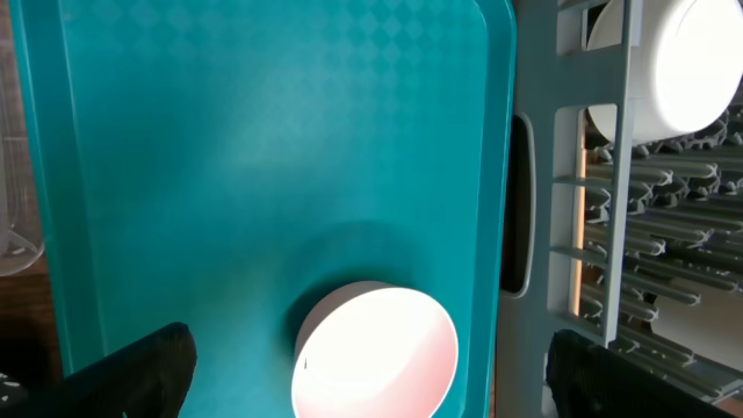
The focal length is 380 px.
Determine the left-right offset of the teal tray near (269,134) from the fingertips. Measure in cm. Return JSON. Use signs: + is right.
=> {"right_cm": -6.5}
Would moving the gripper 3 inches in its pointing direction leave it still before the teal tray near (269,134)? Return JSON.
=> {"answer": true}
